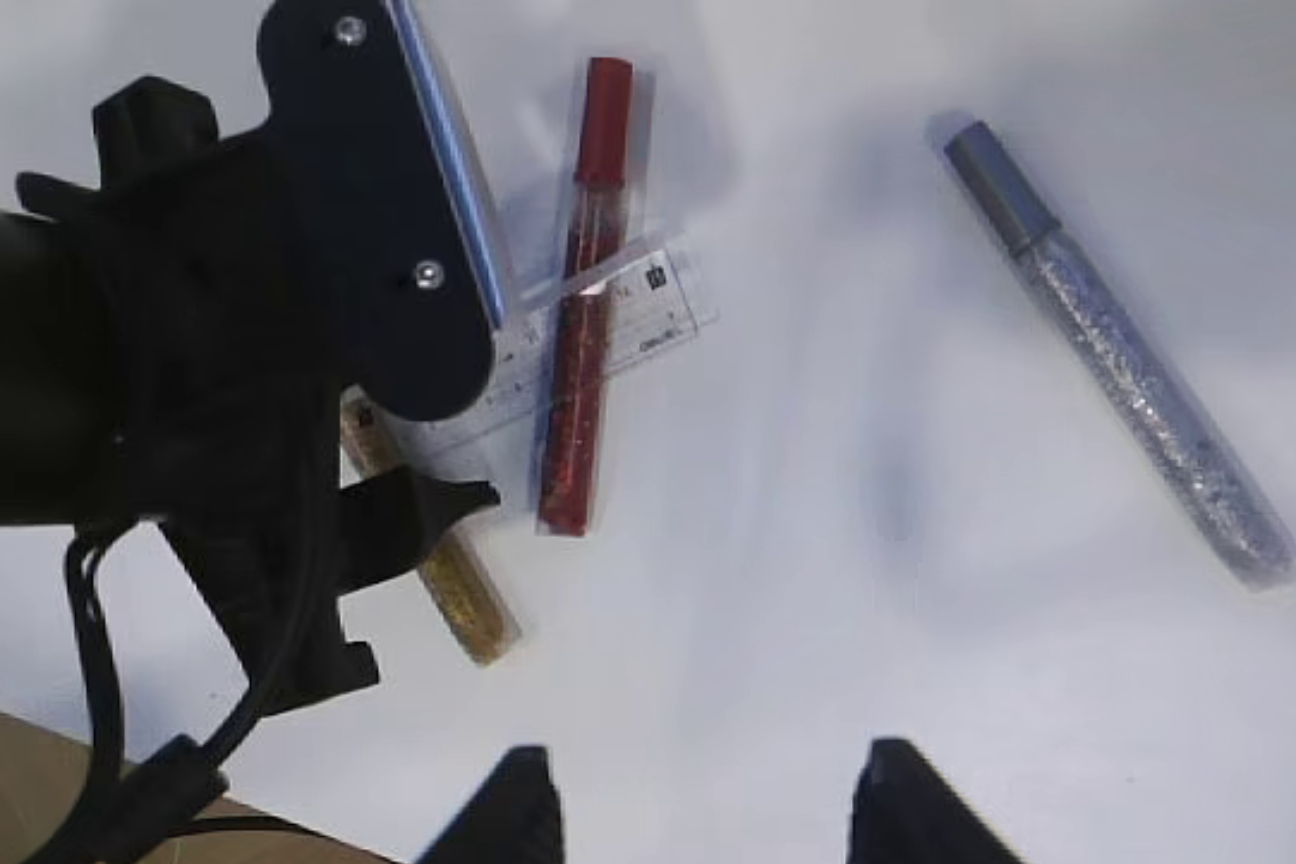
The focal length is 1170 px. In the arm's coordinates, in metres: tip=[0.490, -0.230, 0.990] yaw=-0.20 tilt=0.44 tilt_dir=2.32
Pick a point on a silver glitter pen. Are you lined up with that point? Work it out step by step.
Silver glitter pen: pixel (1124, 360)
Going straight down, the gripper lands at: (957, 500)
Error right in the picture: about 0.039 m
Error up in the picture: about 0.036 m
Picture right, in the arm's axes = (cos(yaw), sin(yaw)) = (cos(-0.20), sin(-0.20)) = (0.980, -0.199)
Picture up, in the arm's axes = (-sin(yaw), cos(yaw)) = (0.199, 0.980)
Move = error right * picture right + error up * picture up = 0.039 * (0.980, -0.199) + 0.036 * (0.199, 0.980) = (0.045, 0.028) m
New position = tip + move = (0.490, -0.230) + (0.045, 0.028) = (0.535, -0.202) m
Length of the move = sqrt(0.045^2 + 0.028^2) = 0.053 m
Lined up (within 0.02 m)? 0.053 >= 0.02, so no
